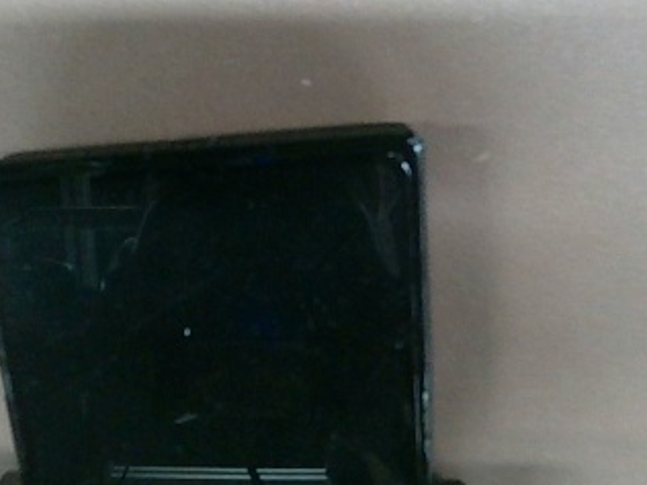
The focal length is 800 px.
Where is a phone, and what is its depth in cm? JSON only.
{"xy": [209, 299], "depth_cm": 12.3}
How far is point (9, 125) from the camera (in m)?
0.131
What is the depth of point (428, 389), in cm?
12.9
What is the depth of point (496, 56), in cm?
12.7
